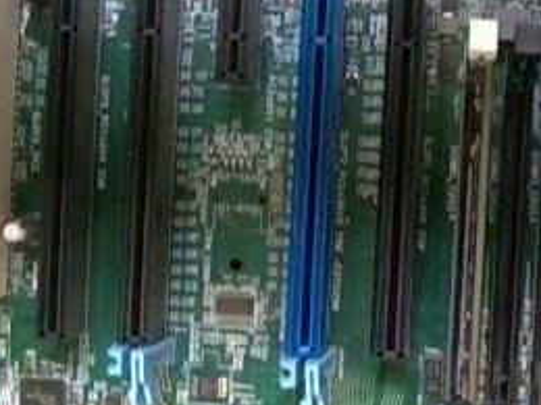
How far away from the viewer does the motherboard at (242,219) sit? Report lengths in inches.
8.2 in.
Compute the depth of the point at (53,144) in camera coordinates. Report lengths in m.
0.207 m.
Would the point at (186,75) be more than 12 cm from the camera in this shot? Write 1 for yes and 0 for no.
1
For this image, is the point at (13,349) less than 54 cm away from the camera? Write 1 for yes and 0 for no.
1
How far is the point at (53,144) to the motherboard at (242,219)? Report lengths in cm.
4.8 cm.
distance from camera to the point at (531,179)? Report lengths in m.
0.193 m.
